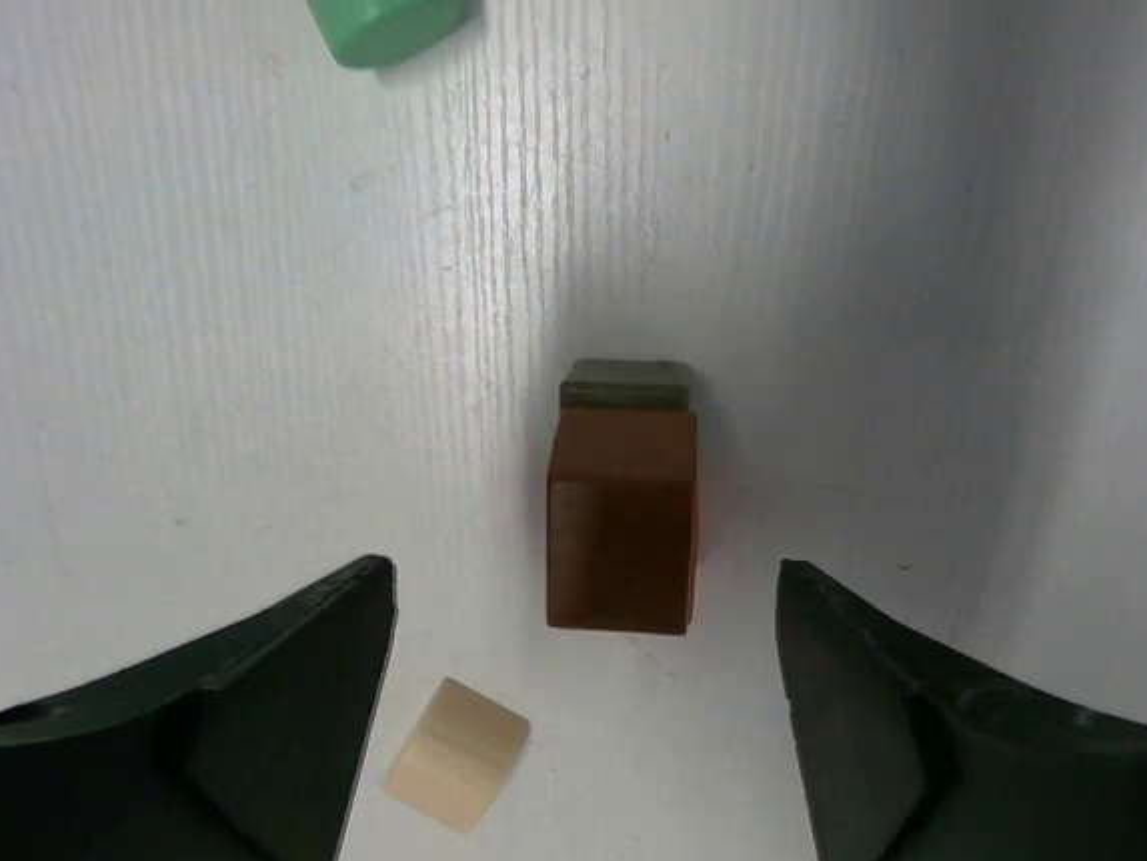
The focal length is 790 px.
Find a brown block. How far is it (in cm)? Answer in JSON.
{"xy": [621, 465], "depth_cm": 15.7}
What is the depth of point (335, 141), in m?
0.189
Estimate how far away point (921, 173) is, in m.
0.179
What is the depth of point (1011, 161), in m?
0.177
